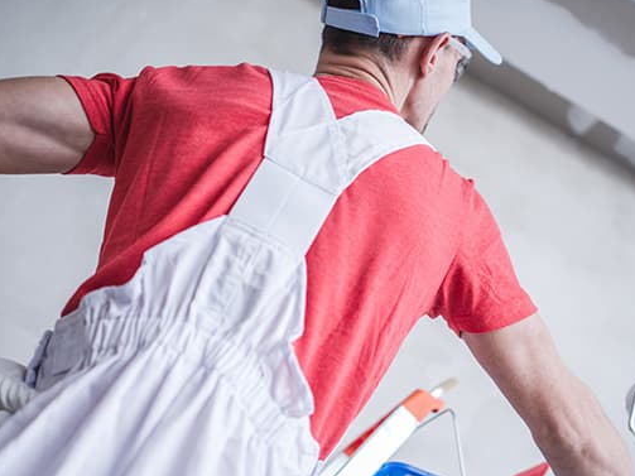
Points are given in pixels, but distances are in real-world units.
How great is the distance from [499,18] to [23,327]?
1488 millimetres

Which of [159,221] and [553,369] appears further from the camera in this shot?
[553,369]

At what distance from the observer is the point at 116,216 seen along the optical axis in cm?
85

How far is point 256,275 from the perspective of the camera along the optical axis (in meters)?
0.75

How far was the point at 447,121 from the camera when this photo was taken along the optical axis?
7.17ft

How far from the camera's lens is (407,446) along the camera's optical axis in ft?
5.49

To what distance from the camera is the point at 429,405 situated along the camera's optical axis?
116cm

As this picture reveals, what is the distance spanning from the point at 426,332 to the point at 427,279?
3.37 ft

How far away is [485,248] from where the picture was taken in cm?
91

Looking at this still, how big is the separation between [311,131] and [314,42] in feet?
4.51

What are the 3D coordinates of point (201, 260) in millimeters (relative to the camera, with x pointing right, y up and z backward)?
(-117, -23, -762)

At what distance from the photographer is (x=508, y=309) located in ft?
3.01

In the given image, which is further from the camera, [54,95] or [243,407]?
[54,95]

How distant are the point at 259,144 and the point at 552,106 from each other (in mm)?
1675

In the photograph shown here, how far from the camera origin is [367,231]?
32.0 inches

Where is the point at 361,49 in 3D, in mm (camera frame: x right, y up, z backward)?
(63, 266, -1061)

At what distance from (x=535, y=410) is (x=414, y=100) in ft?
1.58

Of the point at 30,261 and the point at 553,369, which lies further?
the point at 30,261

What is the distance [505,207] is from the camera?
211cm

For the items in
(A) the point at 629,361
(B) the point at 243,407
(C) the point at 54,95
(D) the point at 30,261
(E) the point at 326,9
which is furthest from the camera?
(A) the point at 629,361

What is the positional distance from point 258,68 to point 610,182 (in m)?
1.68

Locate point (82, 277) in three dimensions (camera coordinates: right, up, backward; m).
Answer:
(-0.52, -0.09, -1.68)

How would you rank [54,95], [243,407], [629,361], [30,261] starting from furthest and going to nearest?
[629,361] > [30,261] > [54,95] > [243,407]
